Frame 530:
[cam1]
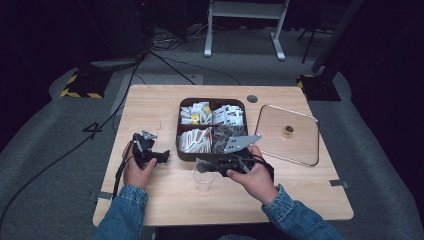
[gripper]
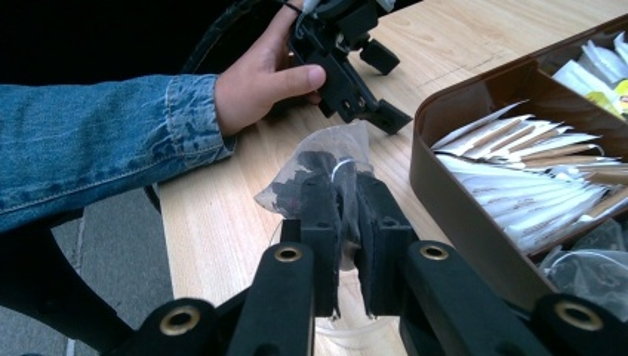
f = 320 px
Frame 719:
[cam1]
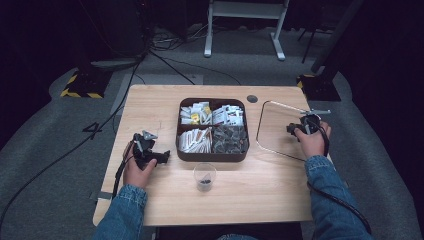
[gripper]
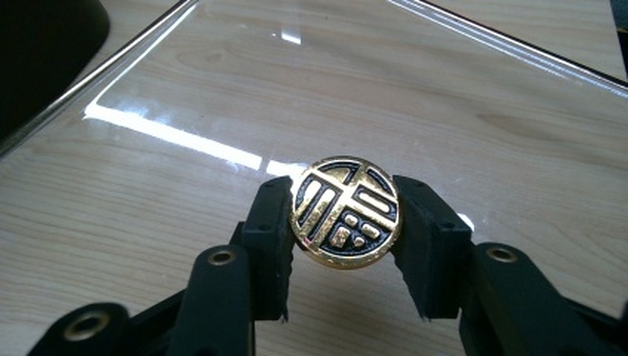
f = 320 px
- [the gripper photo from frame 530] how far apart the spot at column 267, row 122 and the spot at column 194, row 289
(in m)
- Roughly 0.182 meters.
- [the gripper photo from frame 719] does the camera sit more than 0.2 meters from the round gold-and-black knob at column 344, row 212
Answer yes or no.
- no
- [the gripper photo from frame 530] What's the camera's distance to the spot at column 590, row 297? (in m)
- The depth is 0.160 meters.
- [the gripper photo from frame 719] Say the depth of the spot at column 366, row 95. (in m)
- Looks like 0.182 meters.
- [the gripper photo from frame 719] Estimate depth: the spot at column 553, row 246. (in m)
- Somewhere near 0.142 meters.
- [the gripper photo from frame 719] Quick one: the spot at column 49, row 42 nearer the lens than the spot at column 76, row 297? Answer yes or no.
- no
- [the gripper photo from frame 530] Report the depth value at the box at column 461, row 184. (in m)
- Roughly 0.190 meters from the viewpoint.
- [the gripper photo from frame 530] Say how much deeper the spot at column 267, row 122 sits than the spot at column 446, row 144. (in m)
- About 0.100 meters further away.
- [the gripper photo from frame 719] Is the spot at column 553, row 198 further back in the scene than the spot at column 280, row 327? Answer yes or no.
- yes
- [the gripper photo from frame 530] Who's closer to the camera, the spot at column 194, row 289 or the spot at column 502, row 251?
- Pretty sure it's the spot at column 502, row 251.
